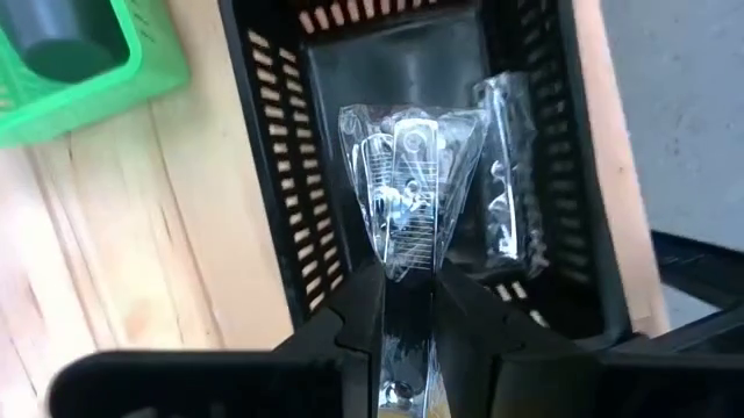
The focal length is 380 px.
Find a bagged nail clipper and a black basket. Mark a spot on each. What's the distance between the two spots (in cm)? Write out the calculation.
Bagged nail clipper: pixel (515, 245), depth ≈ 16.1 cm
Black basket: pixel (327, 53), depth ≈ 17.6 cm
Offset across the image ≈ 12.1 cm
Depth offset = 17.6 - 16.1 = 1.5 cm
Straight-line distance = √(offset across the image² + depth offset²) = √(12.1² + 1.5²) = 12.2 cm
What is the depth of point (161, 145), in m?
0.190
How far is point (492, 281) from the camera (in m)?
0.174
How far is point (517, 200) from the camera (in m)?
0.158
